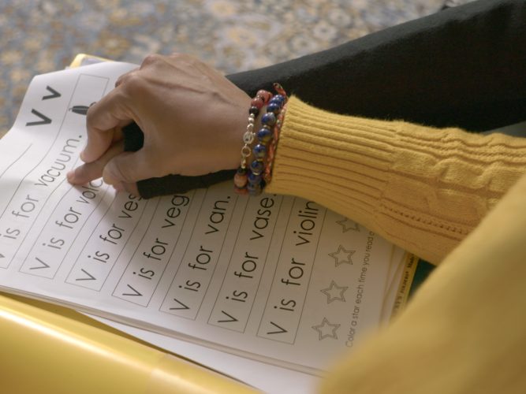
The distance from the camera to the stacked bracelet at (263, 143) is 52.0 centimeters.
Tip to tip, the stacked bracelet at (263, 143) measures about 7.0 centimeters.
